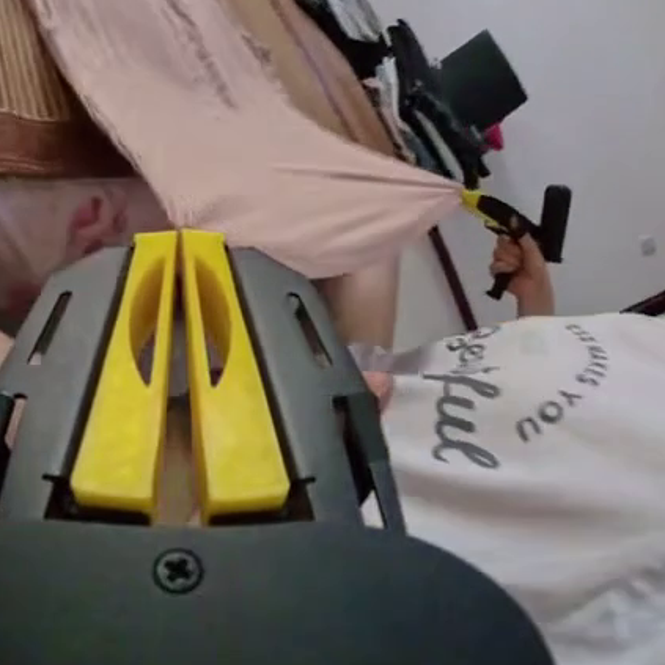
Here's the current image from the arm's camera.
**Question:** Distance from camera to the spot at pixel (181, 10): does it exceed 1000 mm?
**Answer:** no

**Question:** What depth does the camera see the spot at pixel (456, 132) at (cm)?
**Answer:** 132.7 cm

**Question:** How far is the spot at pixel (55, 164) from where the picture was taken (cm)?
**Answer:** 37.2 cm

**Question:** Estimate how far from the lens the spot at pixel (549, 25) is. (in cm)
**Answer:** 287.4 cm

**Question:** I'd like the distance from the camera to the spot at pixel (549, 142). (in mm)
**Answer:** 3238 mm

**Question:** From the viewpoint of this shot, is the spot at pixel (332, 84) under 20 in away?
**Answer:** no

